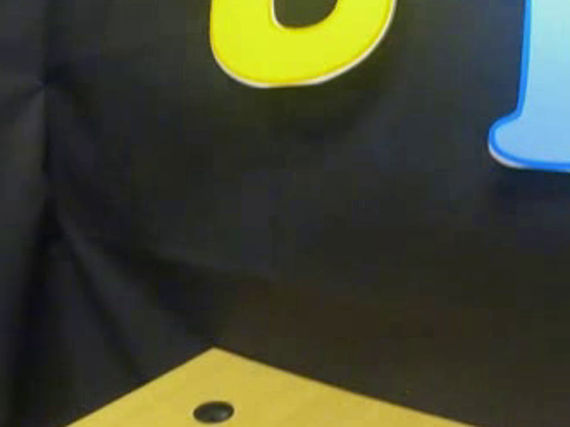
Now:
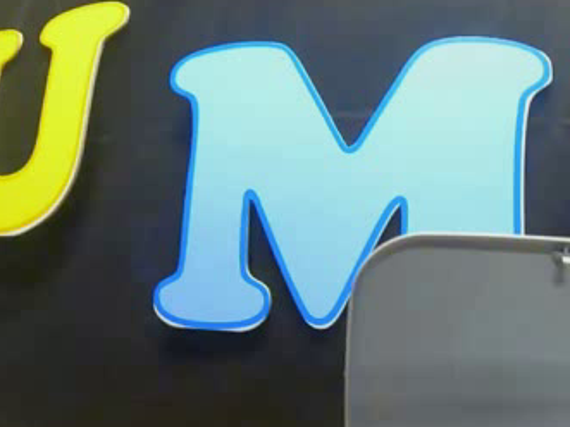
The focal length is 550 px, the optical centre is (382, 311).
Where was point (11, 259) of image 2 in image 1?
[300, 115]
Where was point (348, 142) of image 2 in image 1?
out of view
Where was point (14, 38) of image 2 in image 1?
out of view
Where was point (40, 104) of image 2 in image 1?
out of view
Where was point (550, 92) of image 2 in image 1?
out of view
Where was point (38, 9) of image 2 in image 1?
out of view
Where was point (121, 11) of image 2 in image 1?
out of view
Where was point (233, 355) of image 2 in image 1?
out of view
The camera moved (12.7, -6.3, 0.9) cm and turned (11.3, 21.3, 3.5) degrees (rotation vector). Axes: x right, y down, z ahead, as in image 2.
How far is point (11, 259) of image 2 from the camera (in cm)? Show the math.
Match in image 1: (300, 115)
Lens distortion: too large to triangulate
Estimated depth: about 53.1 cm
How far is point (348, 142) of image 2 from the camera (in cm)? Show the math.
Match in image 1: out of view, so can't triangulate
Estimated depth: about 46.5 cm
